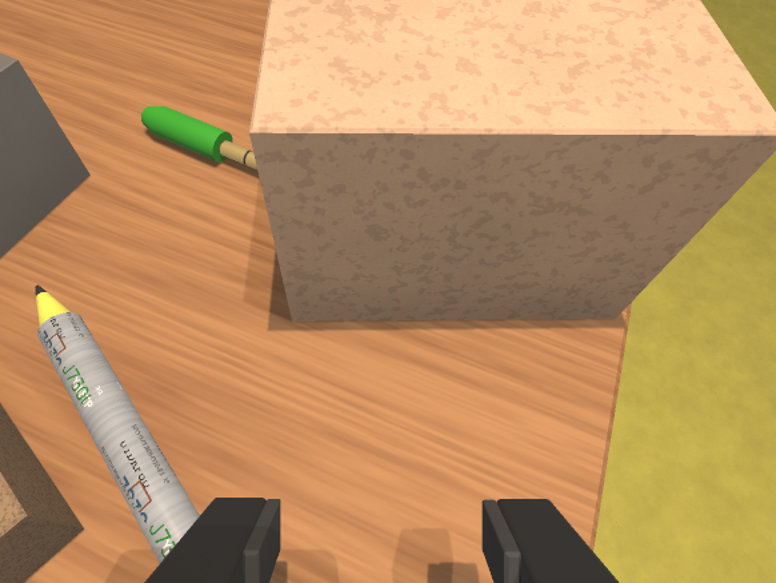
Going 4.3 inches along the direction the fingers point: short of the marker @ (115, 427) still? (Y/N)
N.
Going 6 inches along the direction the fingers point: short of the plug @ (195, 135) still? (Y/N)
N.
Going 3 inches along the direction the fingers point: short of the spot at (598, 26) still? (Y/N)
N.
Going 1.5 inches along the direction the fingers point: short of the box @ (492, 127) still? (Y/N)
N.
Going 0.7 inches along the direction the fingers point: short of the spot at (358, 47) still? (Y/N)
Y.
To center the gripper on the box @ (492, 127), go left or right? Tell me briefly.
Confirmed: right.
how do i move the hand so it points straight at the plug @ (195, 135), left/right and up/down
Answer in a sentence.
Shift 3.0 inches to the left and 3.8 inches up.
